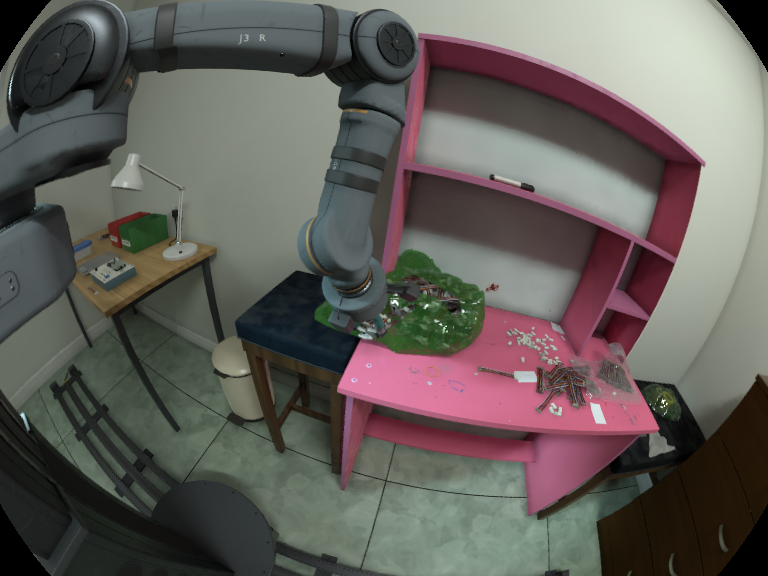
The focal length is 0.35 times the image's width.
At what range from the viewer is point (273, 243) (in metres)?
0.95

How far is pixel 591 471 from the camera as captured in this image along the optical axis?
55.8 centimetres

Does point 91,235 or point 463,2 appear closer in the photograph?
point 463,2

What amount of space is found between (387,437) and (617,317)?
106.0cm

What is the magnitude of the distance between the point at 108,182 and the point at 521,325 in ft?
8.32

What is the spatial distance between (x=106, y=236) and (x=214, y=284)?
874 mm

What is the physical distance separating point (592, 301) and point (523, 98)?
2.096ft

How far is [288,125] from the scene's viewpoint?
0.74 meters

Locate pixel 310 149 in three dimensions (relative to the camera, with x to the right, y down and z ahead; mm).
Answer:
(-241, -454, 767)

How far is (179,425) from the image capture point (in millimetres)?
909

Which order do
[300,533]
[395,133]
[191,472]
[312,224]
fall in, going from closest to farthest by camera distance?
1. [395,133]
2. [312,224]
3. [300,533]
4. [191,472]

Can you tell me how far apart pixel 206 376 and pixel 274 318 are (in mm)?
1024

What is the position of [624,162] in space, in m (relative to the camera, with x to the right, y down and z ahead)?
(0.768, -0.401, 0.530)

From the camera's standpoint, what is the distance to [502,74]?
1.634 feet

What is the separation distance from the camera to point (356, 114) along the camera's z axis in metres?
0.23

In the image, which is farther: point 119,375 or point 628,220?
point 119,375

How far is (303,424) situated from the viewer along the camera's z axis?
1128mm

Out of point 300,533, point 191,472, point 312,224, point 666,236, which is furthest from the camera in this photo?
point 191,472

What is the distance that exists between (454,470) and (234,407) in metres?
1.06

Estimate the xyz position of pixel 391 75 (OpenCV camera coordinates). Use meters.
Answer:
(0.008, -0.214, 0.207)

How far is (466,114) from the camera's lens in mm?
618

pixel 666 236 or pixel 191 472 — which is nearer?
pixel 666 236

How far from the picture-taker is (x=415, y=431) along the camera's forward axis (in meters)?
1.07
